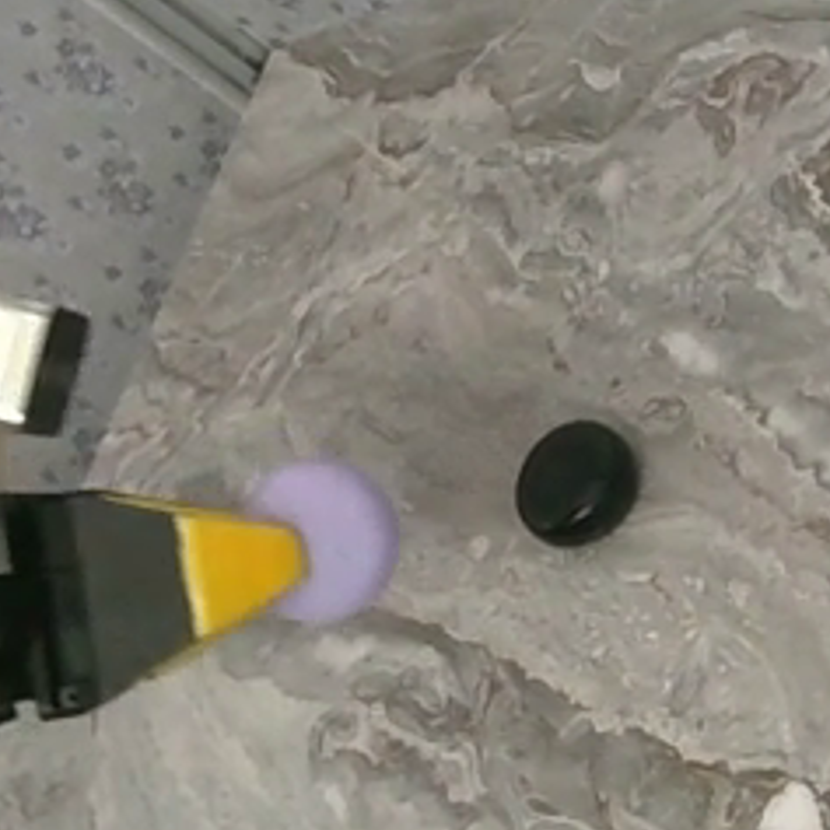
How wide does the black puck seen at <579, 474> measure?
About 4.6 centimeters, judging by the image.
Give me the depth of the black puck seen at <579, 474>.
The black puck seen at <579, 474> sits about 50.3 centimeters away.
